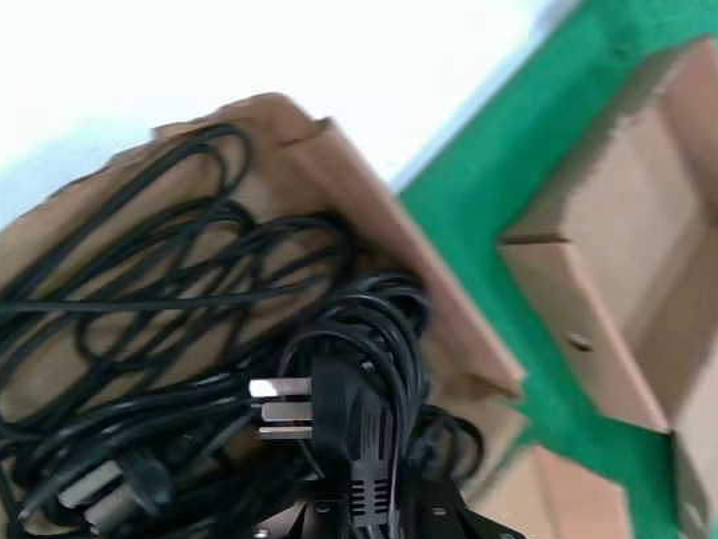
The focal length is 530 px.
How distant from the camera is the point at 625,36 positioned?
0.425m

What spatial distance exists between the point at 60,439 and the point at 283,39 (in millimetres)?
217

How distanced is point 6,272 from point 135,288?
1.89 inches

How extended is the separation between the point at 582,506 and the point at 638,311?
0.182 m

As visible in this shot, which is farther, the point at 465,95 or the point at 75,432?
the point at 465,95

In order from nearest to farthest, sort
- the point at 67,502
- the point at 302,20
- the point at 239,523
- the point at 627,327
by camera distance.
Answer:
1. the point at 67,502
2. the point at 239,523
3. the point at 302,20
4. the point at 627,327

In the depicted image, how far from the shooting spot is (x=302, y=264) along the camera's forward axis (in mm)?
273

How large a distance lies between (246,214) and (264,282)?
3.5cm

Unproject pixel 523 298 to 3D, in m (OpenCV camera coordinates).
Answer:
(0.114, 0.020, 0.359)

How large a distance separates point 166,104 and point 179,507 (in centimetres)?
18.3

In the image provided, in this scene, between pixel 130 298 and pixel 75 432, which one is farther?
pixel 130 298

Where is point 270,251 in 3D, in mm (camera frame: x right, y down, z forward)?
(-43, -9, 258)

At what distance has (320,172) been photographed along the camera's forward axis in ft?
0.831

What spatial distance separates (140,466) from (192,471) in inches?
1.28

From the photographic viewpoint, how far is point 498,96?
355mm

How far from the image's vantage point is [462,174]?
1.098 ft

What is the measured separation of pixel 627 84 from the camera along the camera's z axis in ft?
1.347

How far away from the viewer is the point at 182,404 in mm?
213

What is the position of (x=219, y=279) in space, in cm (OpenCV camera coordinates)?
(-6.6, 0.5, 24.8)

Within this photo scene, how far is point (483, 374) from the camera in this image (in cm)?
30.3

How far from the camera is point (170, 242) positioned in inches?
8.85

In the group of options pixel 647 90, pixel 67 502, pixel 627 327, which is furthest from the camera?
pixel 627 327

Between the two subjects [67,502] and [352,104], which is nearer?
[67,502]
